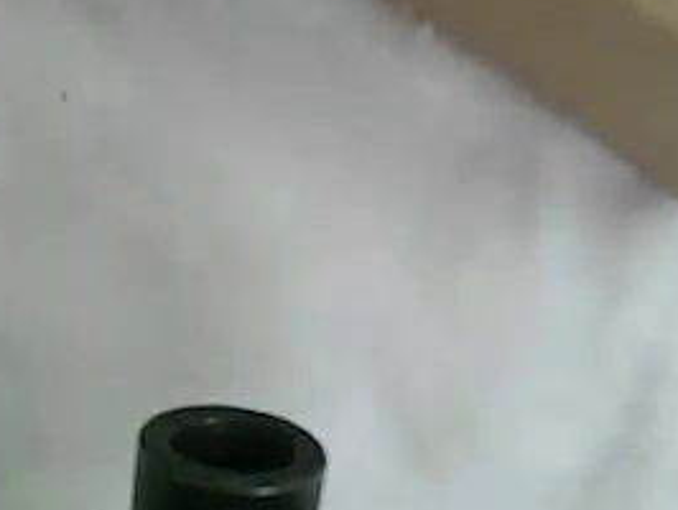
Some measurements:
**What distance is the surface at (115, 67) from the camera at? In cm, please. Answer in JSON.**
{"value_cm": 15.4}

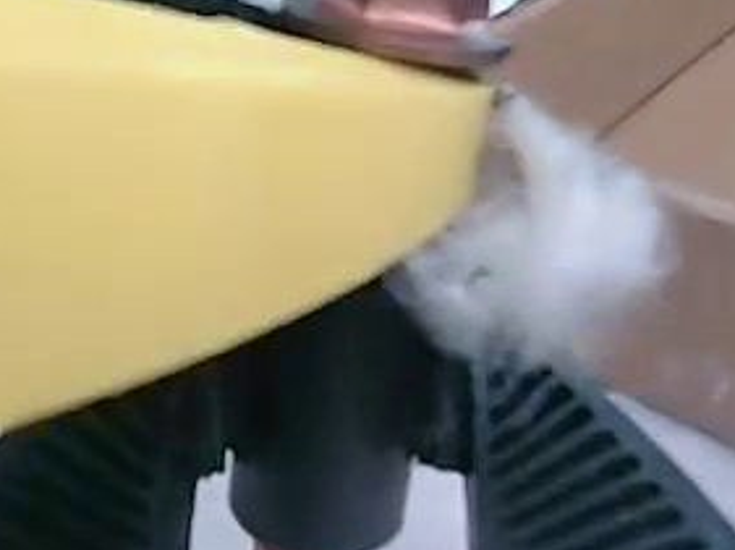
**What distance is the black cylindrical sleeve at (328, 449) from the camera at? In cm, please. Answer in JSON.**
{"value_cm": 11.7}

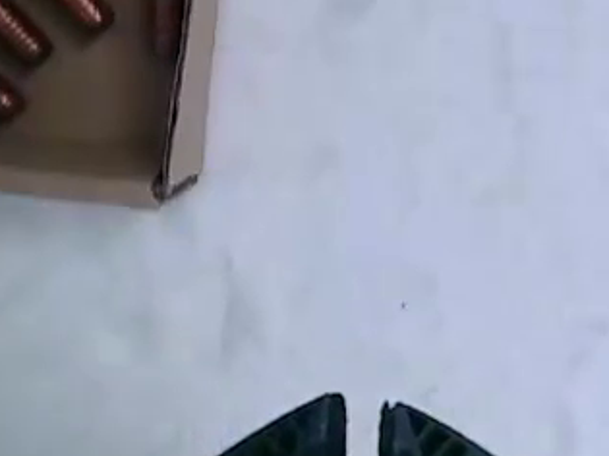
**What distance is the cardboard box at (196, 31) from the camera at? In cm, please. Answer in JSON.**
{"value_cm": 18.9}

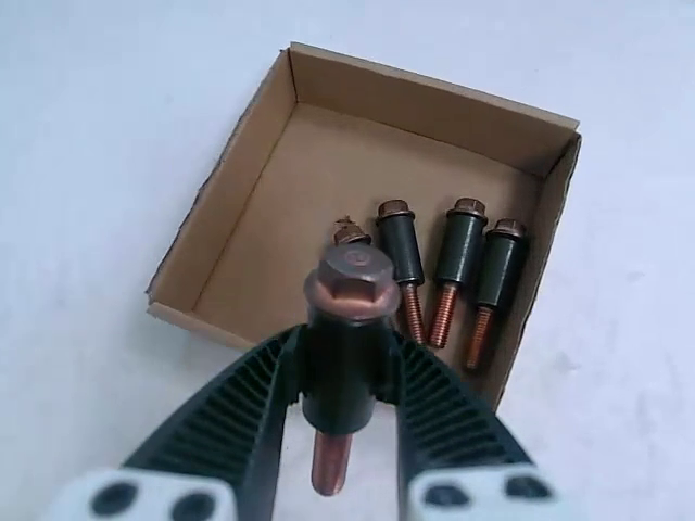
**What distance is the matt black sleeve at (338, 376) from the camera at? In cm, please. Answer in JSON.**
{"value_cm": 11.6}

